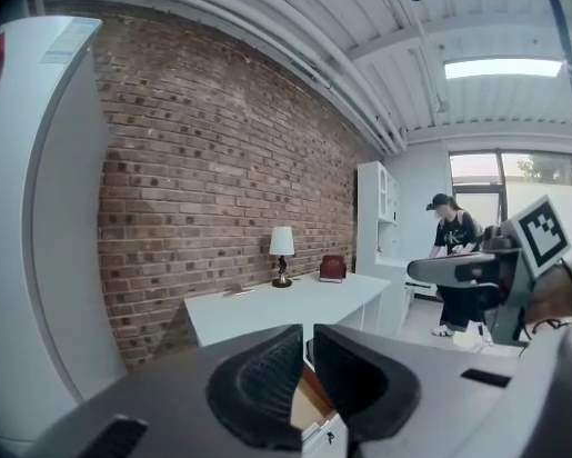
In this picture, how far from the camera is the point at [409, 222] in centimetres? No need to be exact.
The point at [409, 222] sits about 227 cm away.

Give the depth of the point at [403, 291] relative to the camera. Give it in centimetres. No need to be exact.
It's roughly 135 cm from the lens.

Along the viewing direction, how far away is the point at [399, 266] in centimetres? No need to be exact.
It's about 144 cm away.

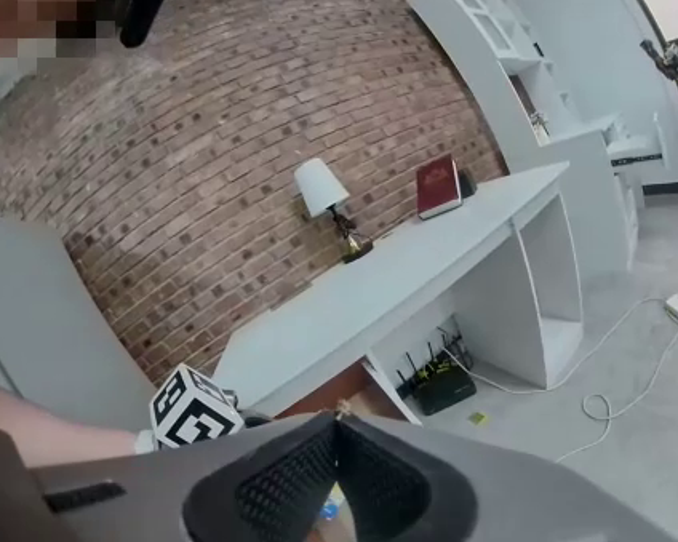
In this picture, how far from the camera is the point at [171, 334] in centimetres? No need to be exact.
The point at [171, 334] sits about 81 cm away.

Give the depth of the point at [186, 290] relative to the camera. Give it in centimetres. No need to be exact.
It's roughly 83 cm from the lens.

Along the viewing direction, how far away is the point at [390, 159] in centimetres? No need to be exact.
It's about 106 cm away.

